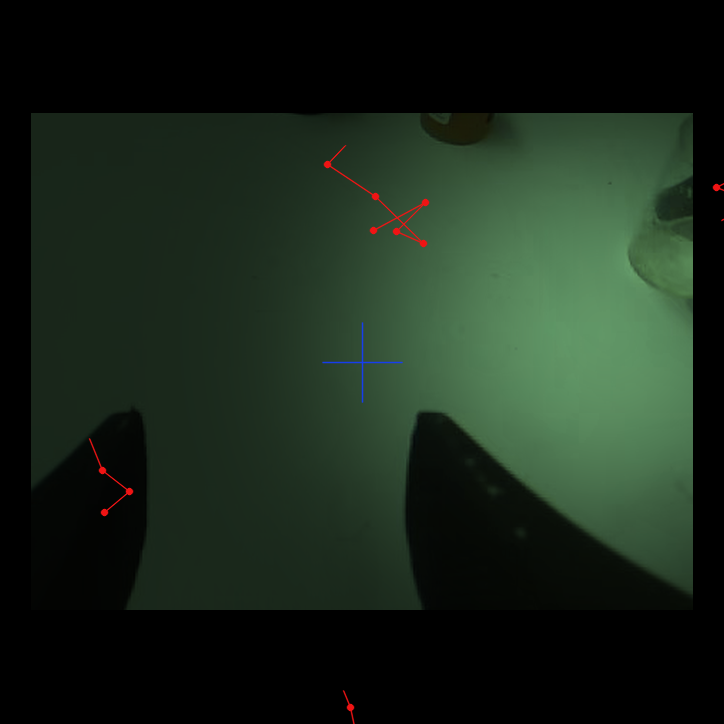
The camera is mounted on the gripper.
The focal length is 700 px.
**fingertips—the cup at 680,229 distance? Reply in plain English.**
I estimate 35.1 cm.

